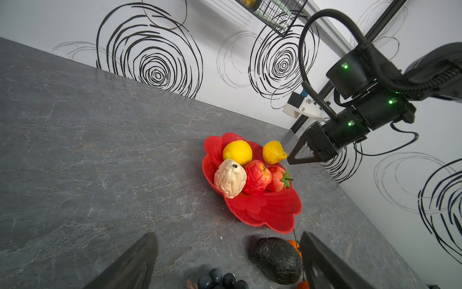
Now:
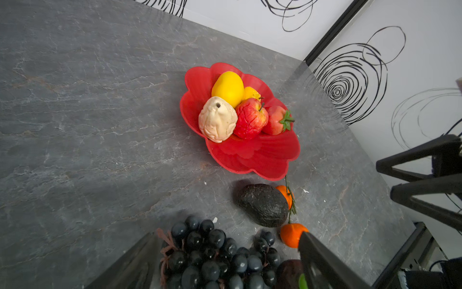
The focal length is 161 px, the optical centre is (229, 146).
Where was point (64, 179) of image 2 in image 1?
[102, 231]
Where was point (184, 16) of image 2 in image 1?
[196, 98]
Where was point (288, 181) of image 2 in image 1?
[296, 236]
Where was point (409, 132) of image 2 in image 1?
[392, 188]
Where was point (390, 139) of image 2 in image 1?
[378, 196]
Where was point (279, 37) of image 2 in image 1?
[269, 112]
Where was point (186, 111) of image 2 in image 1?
[206, 170]
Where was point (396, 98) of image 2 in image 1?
[372, 159]
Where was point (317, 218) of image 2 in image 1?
hidden
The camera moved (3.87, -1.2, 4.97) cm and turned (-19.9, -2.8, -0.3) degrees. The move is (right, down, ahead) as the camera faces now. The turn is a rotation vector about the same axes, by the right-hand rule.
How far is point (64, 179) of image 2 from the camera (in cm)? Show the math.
In image 1: (102, 231)
Lens distortion: small, but non-square pixels can throw off triangulation
Depth ≈ 18.6 cm
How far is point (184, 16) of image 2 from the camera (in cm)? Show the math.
In image 1: (196, 98)
Lens distortion: small, but non-square pixels can throw off triangulation
Depth ≈ 50.6 cm
